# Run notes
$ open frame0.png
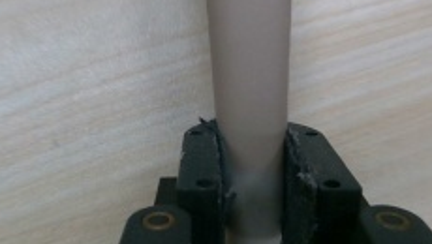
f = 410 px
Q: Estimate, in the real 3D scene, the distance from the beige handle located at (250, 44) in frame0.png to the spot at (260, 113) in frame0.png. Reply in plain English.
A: It comes to 16 millimetres.
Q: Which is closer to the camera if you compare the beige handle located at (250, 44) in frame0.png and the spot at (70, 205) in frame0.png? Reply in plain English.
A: It's the beige handle located at (250, 44) in frame0.png.
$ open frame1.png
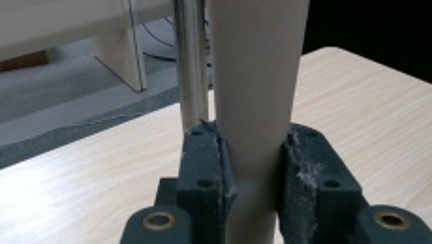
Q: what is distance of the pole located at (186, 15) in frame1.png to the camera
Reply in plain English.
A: Depth: 221 millimetres.
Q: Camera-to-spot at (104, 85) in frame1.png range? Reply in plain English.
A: 2083 millimetres, roughly.
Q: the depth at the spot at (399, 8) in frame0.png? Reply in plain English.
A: Close to 140 millimetres.
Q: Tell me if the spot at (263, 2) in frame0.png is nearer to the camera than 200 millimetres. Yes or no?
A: Yes
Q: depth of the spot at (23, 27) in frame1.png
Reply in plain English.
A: The depth is 1580 millimetres.
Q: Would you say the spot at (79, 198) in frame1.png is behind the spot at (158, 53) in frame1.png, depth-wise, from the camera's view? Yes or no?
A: No
